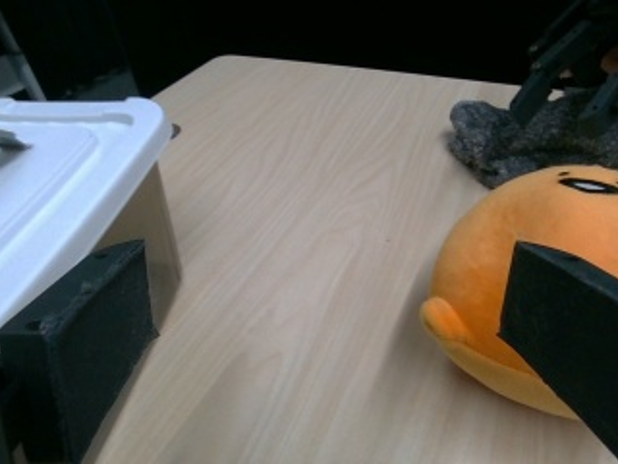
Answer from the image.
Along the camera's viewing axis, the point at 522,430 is 0.231 m out.
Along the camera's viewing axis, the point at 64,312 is 0.064 m out.
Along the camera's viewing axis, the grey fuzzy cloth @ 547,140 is 0.381 m out.
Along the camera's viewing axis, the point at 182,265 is 0.338 m out.
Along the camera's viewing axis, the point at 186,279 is 0.326 m out.
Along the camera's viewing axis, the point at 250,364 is 0.269 m out.
